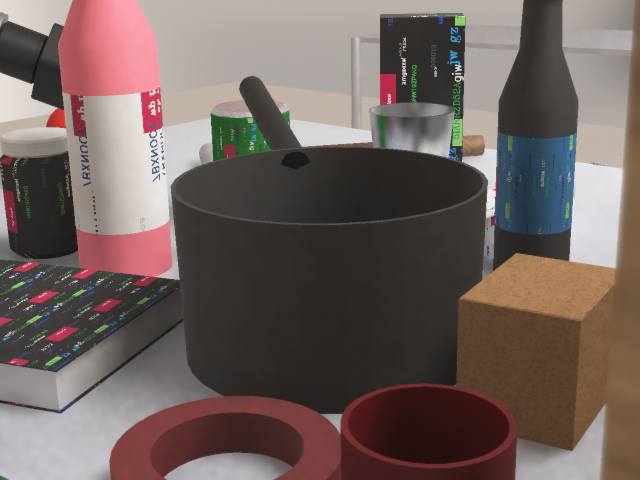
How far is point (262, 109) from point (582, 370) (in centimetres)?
37.5

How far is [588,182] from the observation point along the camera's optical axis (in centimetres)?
106.3

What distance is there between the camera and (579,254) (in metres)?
0.834

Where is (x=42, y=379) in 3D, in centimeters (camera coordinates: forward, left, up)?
(57.7, 16.2, -8.2)

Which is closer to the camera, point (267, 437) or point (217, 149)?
point (267, 437)

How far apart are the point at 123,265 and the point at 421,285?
1.028 ft

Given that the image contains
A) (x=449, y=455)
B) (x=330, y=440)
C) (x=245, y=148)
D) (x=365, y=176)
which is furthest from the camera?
(x=245, y=148)

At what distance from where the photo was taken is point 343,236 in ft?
1.753

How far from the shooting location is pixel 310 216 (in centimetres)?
73.3

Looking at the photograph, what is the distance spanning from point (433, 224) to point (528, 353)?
0.088m

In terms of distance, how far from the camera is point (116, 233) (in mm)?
779

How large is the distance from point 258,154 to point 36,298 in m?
0.185

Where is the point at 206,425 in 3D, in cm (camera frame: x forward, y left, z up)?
(52.2, 6.0, -9.8)

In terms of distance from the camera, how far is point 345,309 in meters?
0.548

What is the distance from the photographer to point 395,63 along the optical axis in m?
1.027

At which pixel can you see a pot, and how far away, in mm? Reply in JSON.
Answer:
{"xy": [324, 280], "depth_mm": 543}

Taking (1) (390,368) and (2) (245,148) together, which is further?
(2) (245,148)

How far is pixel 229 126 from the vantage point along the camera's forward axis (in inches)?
35.38
